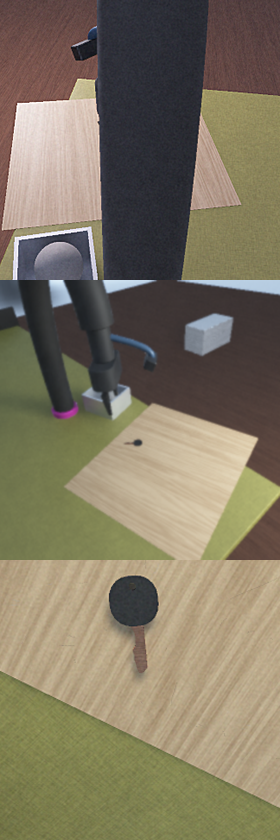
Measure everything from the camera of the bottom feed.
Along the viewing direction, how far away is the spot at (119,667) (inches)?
11 in
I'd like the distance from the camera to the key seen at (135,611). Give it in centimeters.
25 cm
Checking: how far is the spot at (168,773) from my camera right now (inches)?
12 in
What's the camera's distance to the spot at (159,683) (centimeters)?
27 cm
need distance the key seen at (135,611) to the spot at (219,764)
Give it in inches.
4 in
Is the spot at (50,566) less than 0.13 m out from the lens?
No
